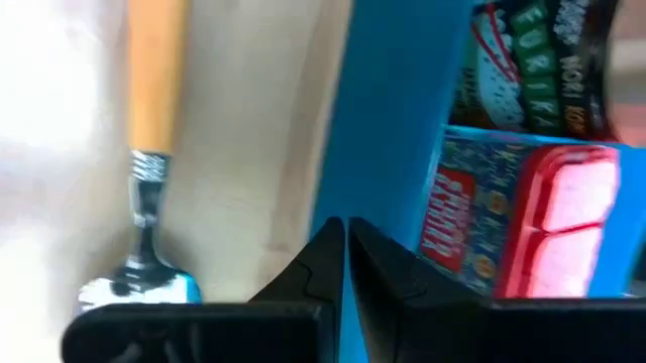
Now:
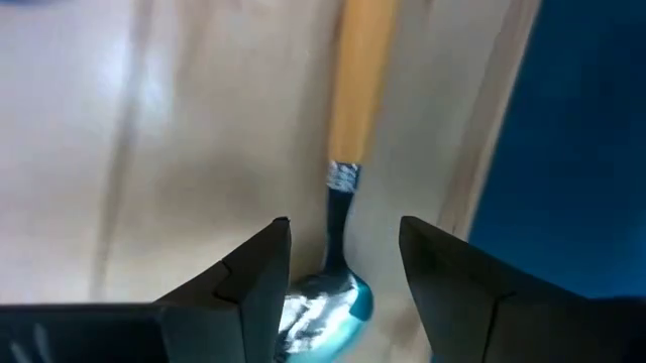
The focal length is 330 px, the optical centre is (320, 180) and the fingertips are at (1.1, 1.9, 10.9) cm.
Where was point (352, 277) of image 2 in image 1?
[170, 267]
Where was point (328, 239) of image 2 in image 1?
[137, 230]
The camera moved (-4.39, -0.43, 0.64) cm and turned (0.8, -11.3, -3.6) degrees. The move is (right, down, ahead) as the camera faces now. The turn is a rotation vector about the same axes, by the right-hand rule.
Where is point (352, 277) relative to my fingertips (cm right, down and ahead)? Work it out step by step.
Same point in image 1: (170, 267)
Lens distortion: small
Without the rotation = (170, 267) rotated by (-0.8, 11.3, 3.6) degrees = (238, 259)
Parallax in x = 238 - 352 = -114 px
Pixels from centre = 238 - 320 = -82 px
Depth = (focal length · move right - pixels from centre · move ahead) / parallax = (330 · (-4.39) - (-82) · 0.64) / (-114) = (-1448.7 - (-52.48)) / (-114) = -1396.22 / (-114) = 12.2 cm
Right of the camera = (x - centre x) · depth / focal length = (352 - 320) · 12.2 / 330 = 1.2 cm
Down from the camera = (y - centre y) · depth / focal length = (277 - 180) · 12.2 / 330 = 3.6 cm
Offset = (right, down, depth) - fingertips = (1.2, 3.6, 12.2) - (1.1, 1.9, 10.9) = (0.1, 1.7, 1.3) cm
Between the fingers? no
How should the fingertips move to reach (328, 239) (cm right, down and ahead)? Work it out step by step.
Same point in image 1: (137, 230)
Lens distortion: small
Without the rotation = (137, 230) rotated by (-0.8, 11.3, 3.6) degrees = (212, 222)
Parallax in x = 212 - 328 = -116 px
Pixels from centre = 212 - 320 = -108 px
Depth = (focal length · move right - pixels from centre · move ahead) / parallax = (330 · (-4.39) - (-108) · 0.64) / (-116) = (-1448.7 - (-69.12)) / (-116) = -1379.58 / (-116) = 11.9 cm
Right of the camera = (x - centre x) · depth / focal length = (328 - 320) · 11.9 / 330 = 0.3 cm
Down from the camera = (y - centre y) · depth / focal length = (239 - 180) · 11.9 / 330 = 2.1 cm
Offset = (right, down, depth) - fingertips = (0.3, 2.1, 11.9) - (1.1, 1.9, 10.9) = (-0.8, 0.2, 1.0) cm
Between the fingers? maybe
